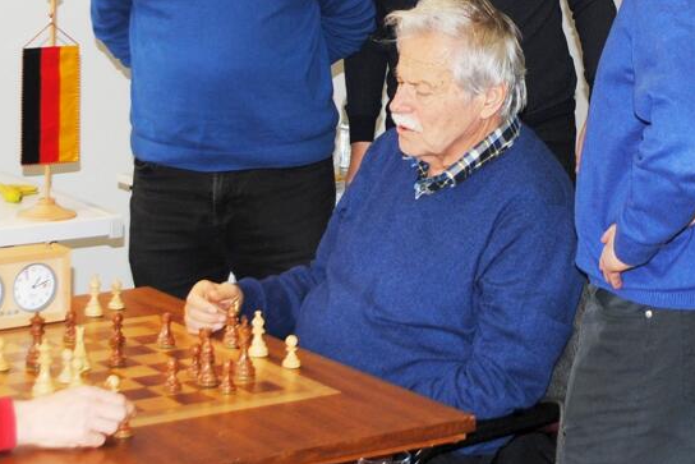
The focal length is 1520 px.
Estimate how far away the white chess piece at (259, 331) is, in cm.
244.3
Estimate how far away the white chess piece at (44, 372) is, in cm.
218.0
